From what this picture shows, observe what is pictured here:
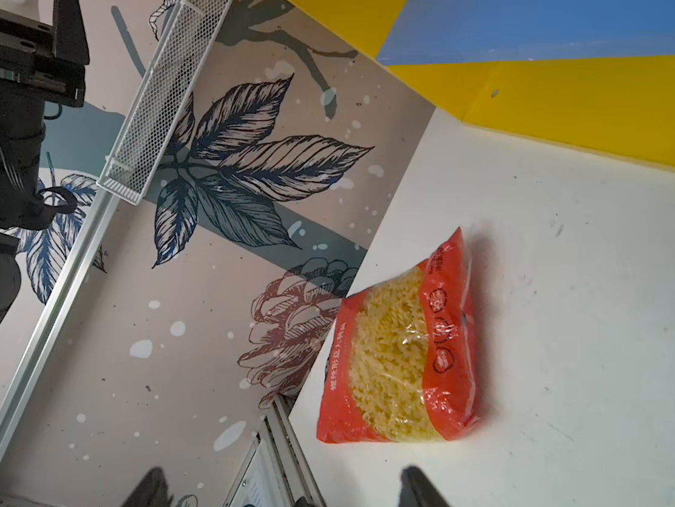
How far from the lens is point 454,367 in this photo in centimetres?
35.0

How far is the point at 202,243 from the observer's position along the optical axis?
599 mm

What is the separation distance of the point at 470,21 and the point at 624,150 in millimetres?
146

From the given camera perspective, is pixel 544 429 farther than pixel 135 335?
No

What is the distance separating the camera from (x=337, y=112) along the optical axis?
2.091ft

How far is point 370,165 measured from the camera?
0.671m

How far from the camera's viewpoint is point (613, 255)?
12.54 inches

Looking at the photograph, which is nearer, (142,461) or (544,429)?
(544,429)

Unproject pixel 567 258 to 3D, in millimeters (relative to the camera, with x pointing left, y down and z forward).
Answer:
(-175, 3, 346)

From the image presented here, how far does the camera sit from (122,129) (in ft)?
1.636

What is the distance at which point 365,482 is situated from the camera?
0.429 metres

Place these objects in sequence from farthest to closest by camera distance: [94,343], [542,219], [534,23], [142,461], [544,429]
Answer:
[142,461] > [94,343] > [542,219] > [544,429] > [534,23]

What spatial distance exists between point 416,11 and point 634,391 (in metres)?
0.355

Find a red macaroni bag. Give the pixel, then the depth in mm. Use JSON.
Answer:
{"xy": [403, 354], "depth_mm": 401}

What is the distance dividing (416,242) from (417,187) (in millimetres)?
90

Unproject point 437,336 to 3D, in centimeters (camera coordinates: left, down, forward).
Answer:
(-8.4, 6.7, 37.1)

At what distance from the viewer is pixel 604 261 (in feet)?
1.055

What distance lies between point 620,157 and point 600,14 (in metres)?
0.158
